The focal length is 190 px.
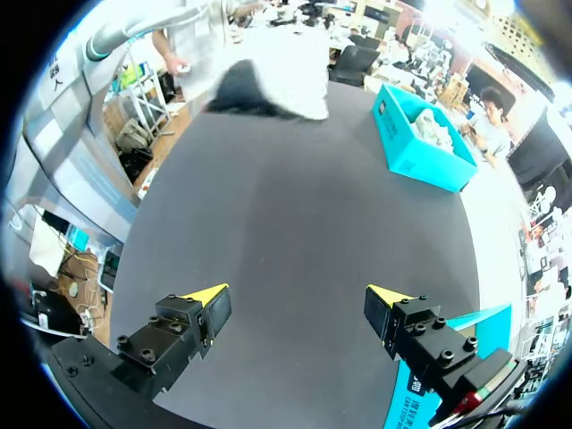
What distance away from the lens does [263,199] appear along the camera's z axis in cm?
39.4

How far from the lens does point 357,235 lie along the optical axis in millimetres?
380

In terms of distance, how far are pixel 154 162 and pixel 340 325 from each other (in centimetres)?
193.6

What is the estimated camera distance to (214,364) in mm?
237

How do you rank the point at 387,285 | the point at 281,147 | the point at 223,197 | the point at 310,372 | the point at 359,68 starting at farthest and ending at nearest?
1. the point at 359,68
2. the point at 281,147
3. the point at 223,197
4. the point at 387,285
5. the point at 310,372

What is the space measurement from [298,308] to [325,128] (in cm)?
50.3

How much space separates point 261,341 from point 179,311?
0.271 meters

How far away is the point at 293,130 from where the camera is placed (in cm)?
51.0

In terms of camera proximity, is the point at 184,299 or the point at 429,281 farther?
the point at 429,281

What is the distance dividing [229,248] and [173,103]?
2770mm

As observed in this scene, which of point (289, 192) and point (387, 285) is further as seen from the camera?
point (289, 192)

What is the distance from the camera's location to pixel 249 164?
435 millimetres

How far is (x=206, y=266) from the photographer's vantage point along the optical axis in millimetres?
318

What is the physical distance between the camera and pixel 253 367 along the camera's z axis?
0.246m

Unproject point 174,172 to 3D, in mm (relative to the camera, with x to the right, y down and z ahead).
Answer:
(-324, -123, 405)

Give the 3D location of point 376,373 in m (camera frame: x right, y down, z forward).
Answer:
(0.152, 0.299, 0.251)

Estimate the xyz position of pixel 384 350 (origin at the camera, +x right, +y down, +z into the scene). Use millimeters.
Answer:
(169, 256, 274)

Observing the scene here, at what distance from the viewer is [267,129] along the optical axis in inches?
19.79

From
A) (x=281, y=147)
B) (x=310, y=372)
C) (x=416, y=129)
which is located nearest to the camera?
(x=310, y=372)

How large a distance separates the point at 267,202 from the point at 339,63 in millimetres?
1571

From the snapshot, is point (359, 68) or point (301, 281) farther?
point (359, 68)

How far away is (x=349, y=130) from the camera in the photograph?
540 millimetres

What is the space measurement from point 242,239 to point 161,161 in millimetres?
1644
